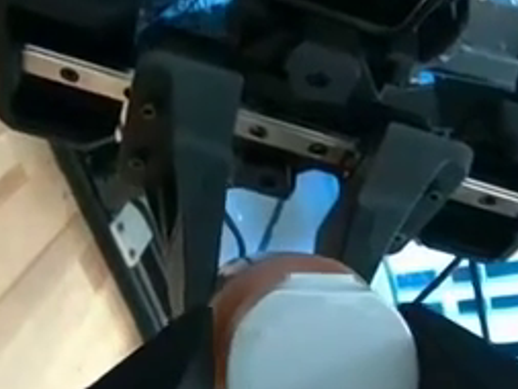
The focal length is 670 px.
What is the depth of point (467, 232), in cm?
24.2
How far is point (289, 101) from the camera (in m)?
0.205
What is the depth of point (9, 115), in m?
0.215
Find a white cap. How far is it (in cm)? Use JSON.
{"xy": [324, 349], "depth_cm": 9.3}
